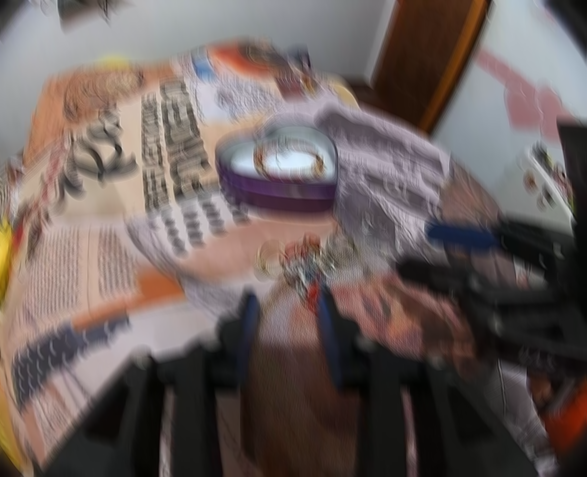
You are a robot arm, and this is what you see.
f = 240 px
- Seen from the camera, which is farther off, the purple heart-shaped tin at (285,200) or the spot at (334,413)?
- Farther: the purple heart-shaped tin at (285,200)
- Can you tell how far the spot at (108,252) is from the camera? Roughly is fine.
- Somewhere near 12 cm.
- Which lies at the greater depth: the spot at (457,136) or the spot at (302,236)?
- It would be the spot at (457,136).
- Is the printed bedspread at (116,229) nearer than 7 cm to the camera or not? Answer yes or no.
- No.
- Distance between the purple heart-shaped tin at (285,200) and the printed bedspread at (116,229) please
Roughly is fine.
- Around 13 cm, point to point.
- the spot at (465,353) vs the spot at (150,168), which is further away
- The more distant is the spot at (150,168).
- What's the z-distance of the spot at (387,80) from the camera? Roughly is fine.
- It's roughly 162 cm from the lens.
